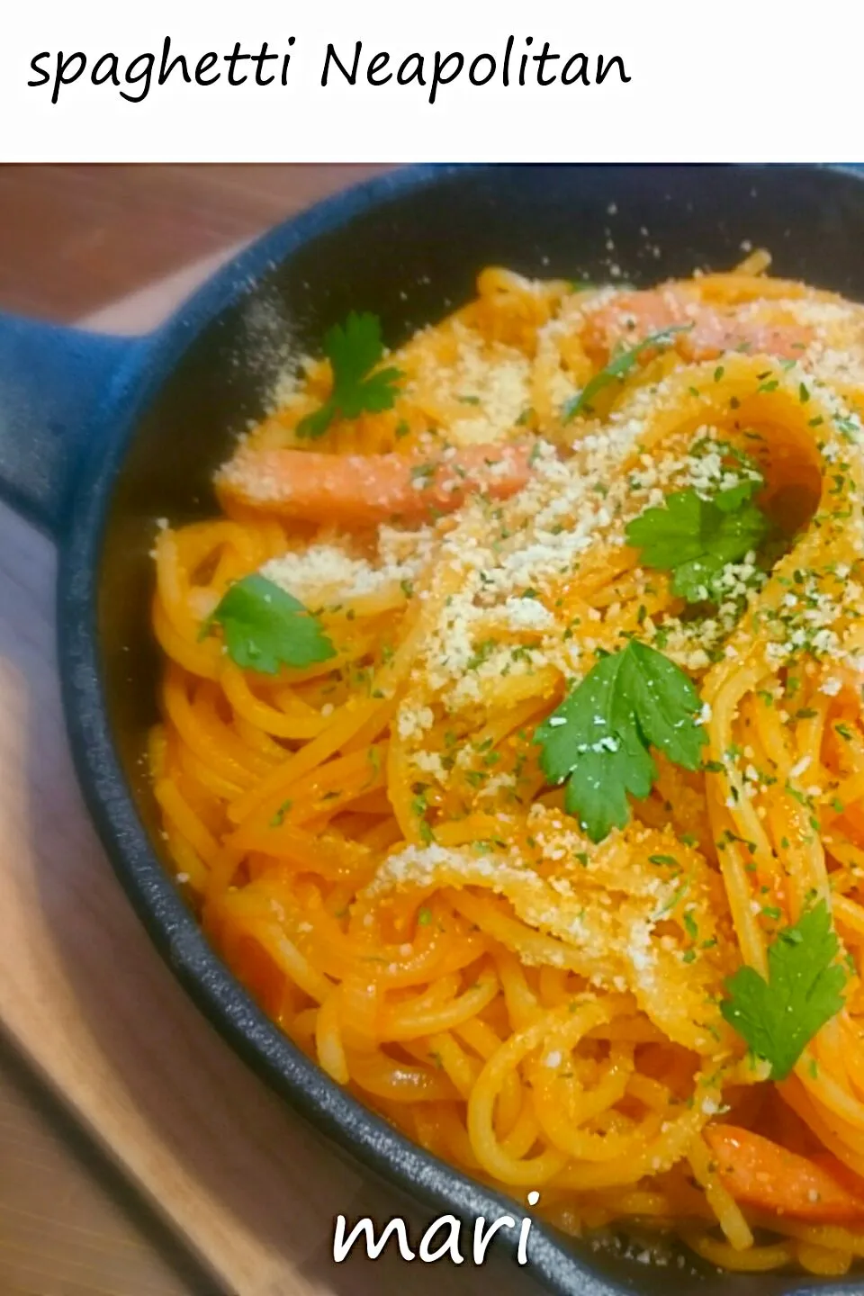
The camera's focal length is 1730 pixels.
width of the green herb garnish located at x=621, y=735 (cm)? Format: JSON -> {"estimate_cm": 3.1}
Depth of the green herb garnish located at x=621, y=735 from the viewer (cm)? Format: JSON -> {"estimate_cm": 29.9}
